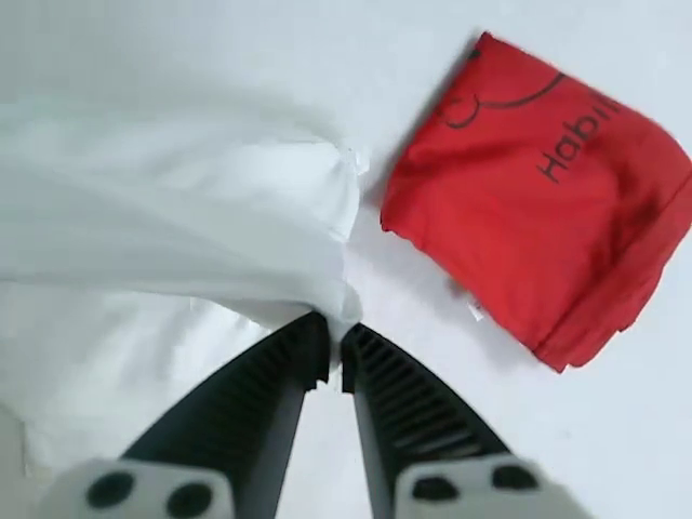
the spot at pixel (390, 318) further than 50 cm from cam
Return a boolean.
False
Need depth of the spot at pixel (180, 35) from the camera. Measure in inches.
Approximately 10 in
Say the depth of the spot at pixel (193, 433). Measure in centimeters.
Approximately 9 cm
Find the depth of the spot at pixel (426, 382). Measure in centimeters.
Approximately 10 cm
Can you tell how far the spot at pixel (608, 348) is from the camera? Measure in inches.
Approximately 13 in
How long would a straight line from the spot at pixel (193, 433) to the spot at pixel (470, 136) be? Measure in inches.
Approximately 9 in
